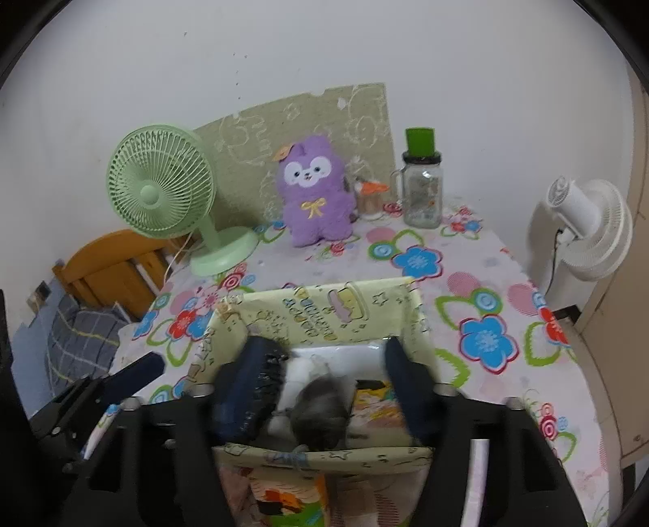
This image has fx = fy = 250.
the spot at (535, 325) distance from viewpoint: 9.1 inches.
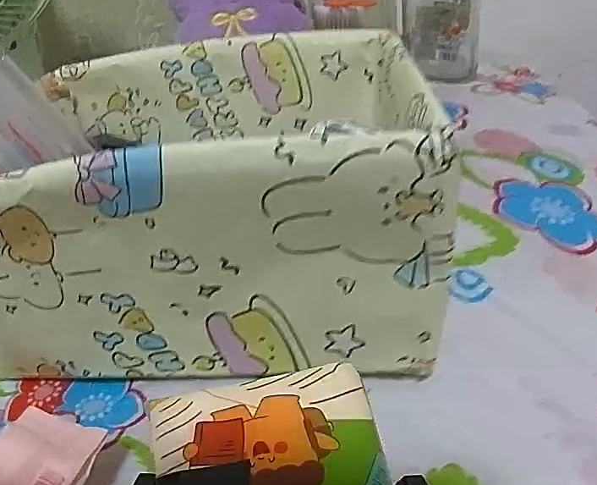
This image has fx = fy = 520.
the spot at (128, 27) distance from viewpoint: 24.0 inches.
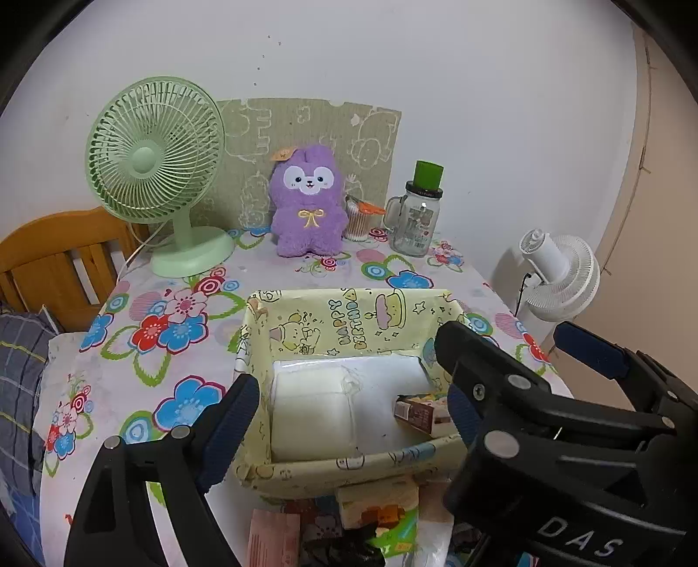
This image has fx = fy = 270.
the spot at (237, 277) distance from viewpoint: 15.9 inches.
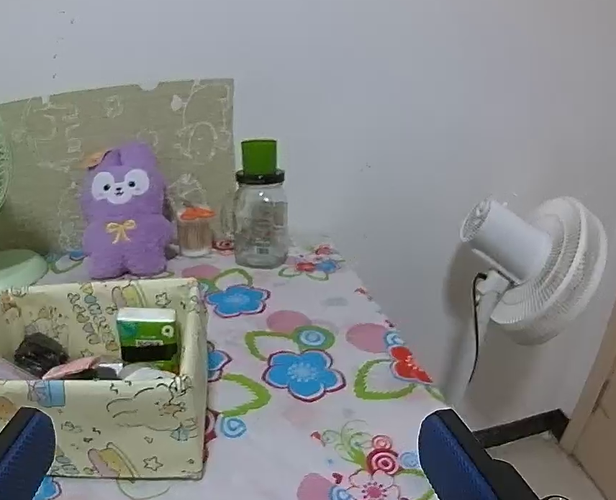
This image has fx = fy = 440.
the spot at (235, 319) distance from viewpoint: 20.5 inches.
